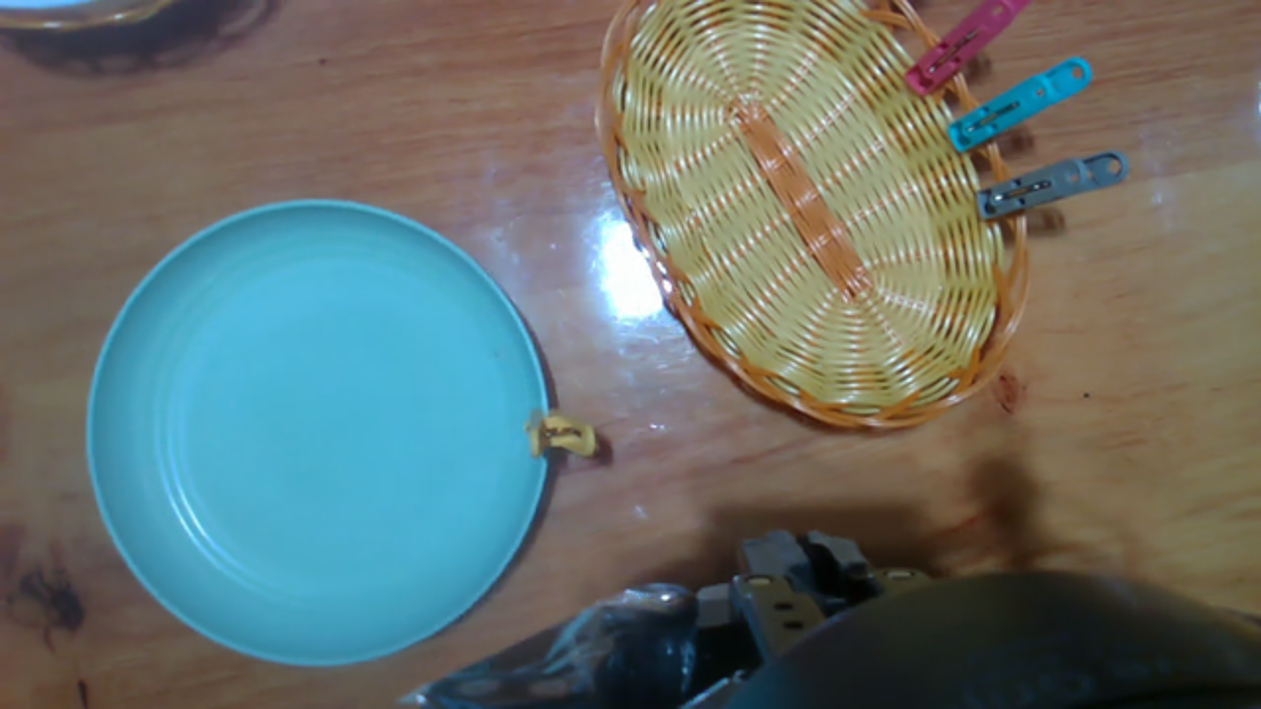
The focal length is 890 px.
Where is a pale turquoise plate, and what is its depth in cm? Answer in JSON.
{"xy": [318, 386], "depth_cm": 40.6}
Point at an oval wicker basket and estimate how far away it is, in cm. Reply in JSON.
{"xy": [842, 282], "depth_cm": 39.4}
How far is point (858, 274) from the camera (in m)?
0.393
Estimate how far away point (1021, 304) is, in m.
0.365
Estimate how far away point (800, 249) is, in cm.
39.5
